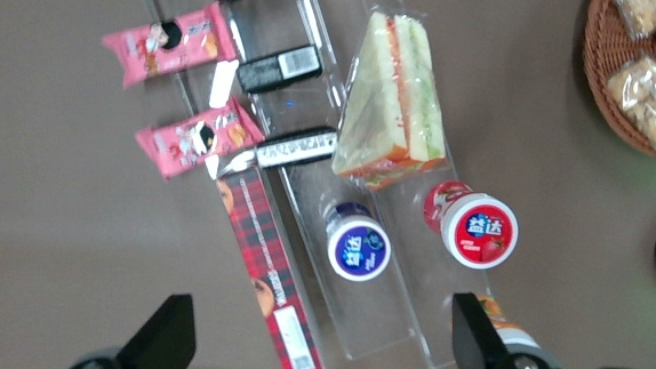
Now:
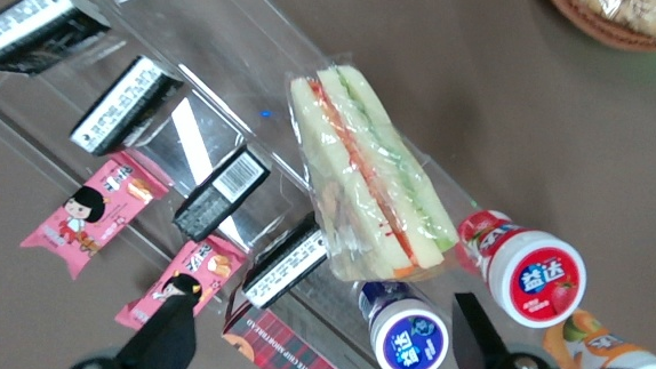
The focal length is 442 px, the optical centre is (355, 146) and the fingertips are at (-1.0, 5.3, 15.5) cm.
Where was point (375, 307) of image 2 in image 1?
[342, 214]
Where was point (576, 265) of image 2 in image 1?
[512, 233]
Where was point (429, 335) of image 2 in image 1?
[375, 250]
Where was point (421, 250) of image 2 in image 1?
[415, 145]
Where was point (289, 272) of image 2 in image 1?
[297, 152]
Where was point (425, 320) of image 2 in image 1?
[378, 237]
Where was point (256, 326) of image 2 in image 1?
[245, 186]
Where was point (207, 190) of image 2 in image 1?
[272, 58]
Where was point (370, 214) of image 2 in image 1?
[392, 109]
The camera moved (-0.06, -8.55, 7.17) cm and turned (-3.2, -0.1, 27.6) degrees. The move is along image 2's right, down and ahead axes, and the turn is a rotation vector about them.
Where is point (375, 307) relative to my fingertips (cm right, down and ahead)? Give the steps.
In image 1: (342, 214)
Lens distortion: small
Corrected for the turn = (342, 214) rotated by (3.2, 0.1, -27.6) degrees = (370, 188)
Parallax in y = 188 − 307 = -119 px
Pixels from centre = 188 − 146 = 42 px
Depth = (focal length × move down − pixels from centre × move ahead) ÷ parallax = (442 × (-8.55) − 42 × 7.17) ÷ (-119) = (-3779.1 − 301.14) ÷ (-119) = -4080.24 ÷ (-119) = 34.3 cm
Right of the camera = (x − centre x) × depth ÷ focal length = (375 − 355) × 34.3 ÷ 442 = 1.6 cm
Down from the camera = (y − centre y) × depth ÷ focal length = (307 − 146) × 34.3 ÷ 442 = 12.5 cm
Offset = (right, down, depth) − fingertips = (1.6, 12.5, 34.3) − (-1.0, 5.3, 15.5) = (2.6, 7.2, 18.8) cm
Is that point where the fingertips would close? no
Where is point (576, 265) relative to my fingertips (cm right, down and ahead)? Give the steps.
In image 1: (512, 233)
Lens distortion: small
Corrected for the turn = (512, 233) rotated by (3.2, 0.1, -27.6) degrees = (529, 126)
Parallax in y = 126 − 265 = -139 px
Pixels from centre = 126 − 146 = -20 px
Depth = (focal length × move down − pixels from centre × move ahead) ÷ parallax = (442 × (-8.55) − (-20) × 7.17) ÷ (-139) = (-3779.1 − (-143.4)) ÷ (-139) = -3635.7 ÷ (-139) = 26.2 cm
Right of the camera ≈ 13.3 cm
Down from the camera ≈ 7.1 cm
Offset = (right, down, depth) − fingertips = (13.3, 7.1, 26.2) − (-1.0, 5.3, 15.5) = (14.3, 1.8, 10.7) cm
Is that point where the fingertips would close? no
